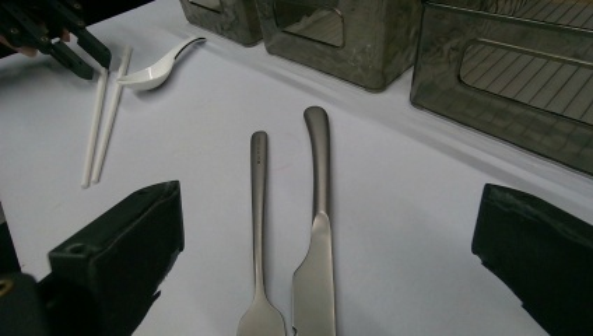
[INFO] point (x=390, y=129) ↔ the metal fork near (x=259, y=210) distance: 113 millimeters
[INFO] the metal fork near (x=259, y=210) range from camera: 192 millimeters
[INFO] point (x=70, y=156)–point (x=505, y=177) distance: 337 millimeters
[INFO] estimated depth of point (x=505, y=177): 182 millimeters
[INFO] measured distance point (x=246, y=161) to point (x=93, y=88): 241 millimeters
[INFO] which nearer point (x=97, y=234) vs point (x=246, y=161): Point (x=97, y=234)
